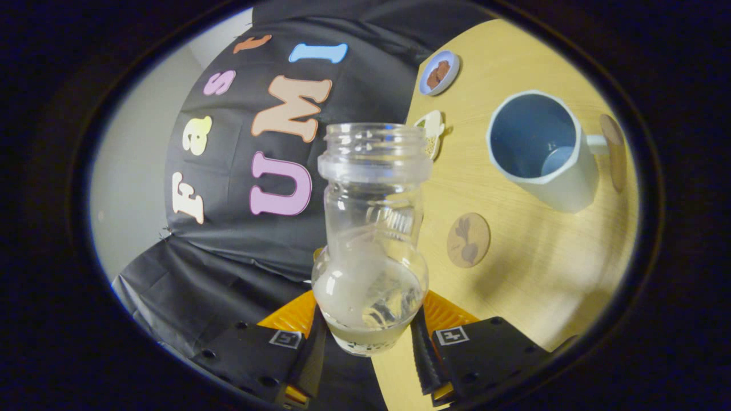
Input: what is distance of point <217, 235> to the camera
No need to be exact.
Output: Close to 0.76 meters.
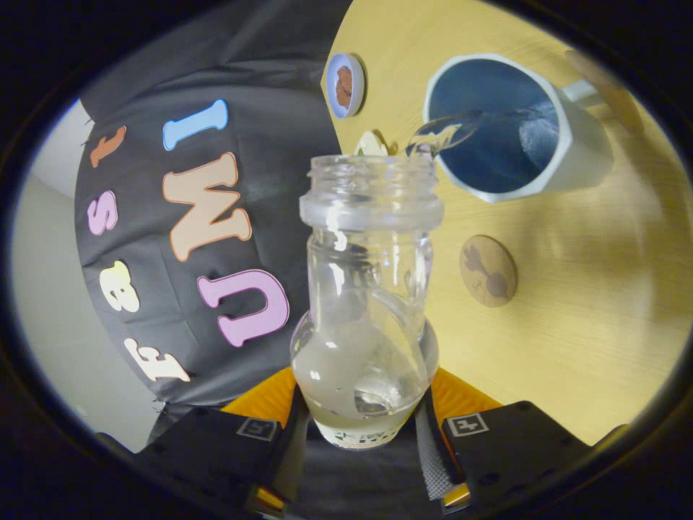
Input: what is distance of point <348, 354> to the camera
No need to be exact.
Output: Close to 0.08 meters.
